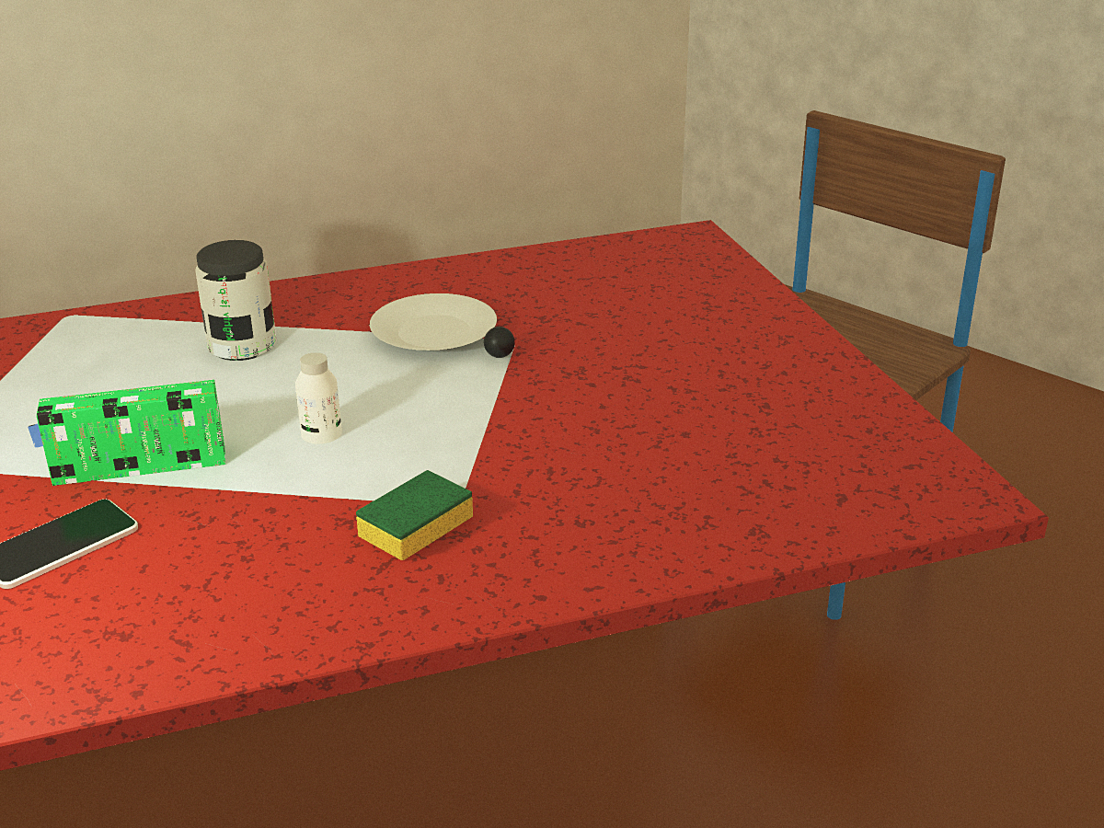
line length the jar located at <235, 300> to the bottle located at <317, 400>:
0.24 m.
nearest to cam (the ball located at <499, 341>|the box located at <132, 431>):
The box.
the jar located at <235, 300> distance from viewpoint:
1.68 m.
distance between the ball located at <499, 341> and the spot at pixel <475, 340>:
0.04 m.
